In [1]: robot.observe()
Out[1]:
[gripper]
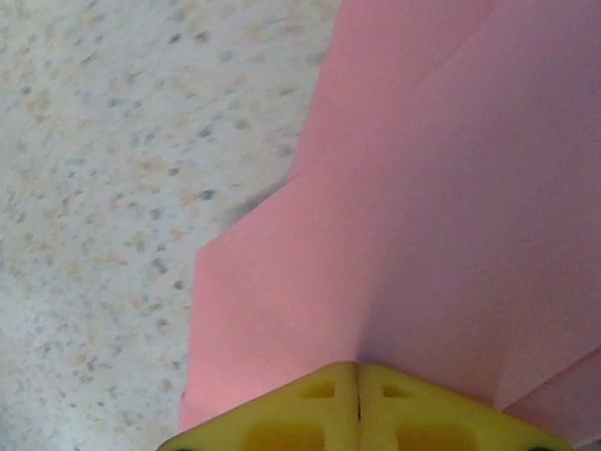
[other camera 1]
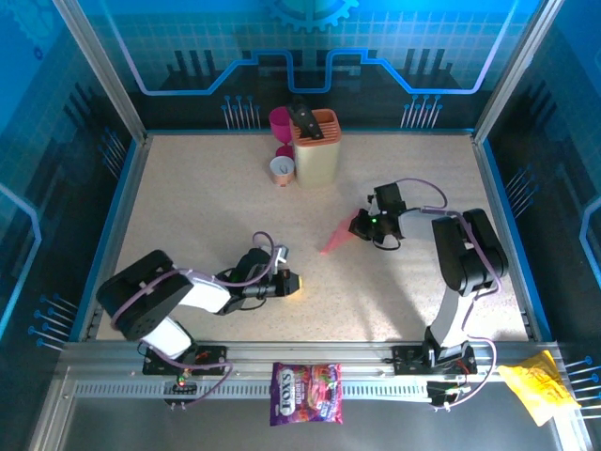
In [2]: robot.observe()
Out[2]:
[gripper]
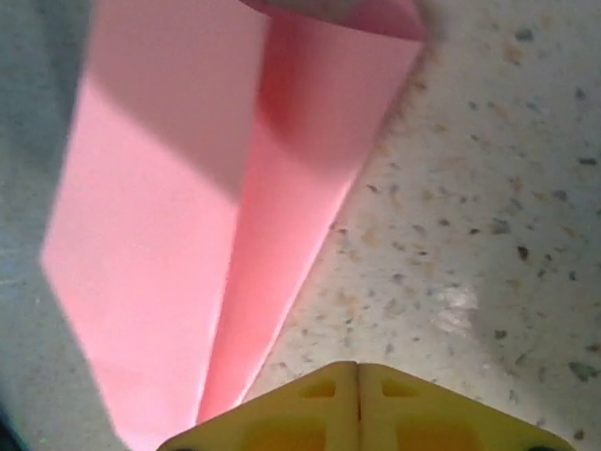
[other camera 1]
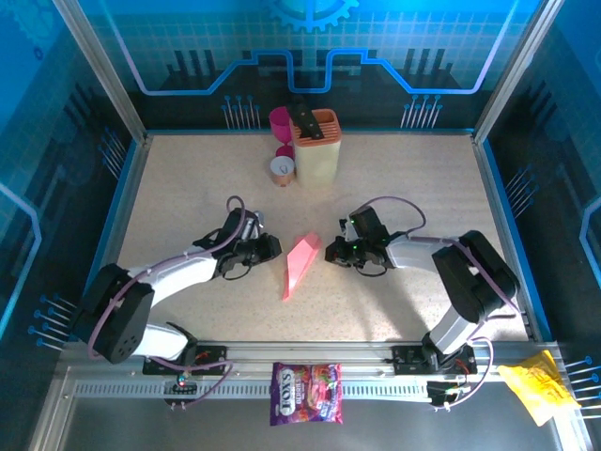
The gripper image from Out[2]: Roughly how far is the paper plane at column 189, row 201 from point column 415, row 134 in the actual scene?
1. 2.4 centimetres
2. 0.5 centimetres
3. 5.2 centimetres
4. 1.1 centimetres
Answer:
3
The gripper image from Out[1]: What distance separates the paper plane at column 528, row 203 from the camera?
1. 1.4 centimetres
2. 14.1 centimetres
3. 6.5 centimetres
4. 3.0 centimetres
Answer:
3
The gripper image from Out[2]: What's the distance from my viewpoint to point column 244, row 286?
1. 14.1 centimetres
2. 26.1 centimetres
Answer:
1
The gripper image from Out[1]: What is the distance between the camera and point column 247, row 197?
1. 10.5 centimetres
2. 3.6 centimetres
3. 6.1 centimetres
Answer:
1
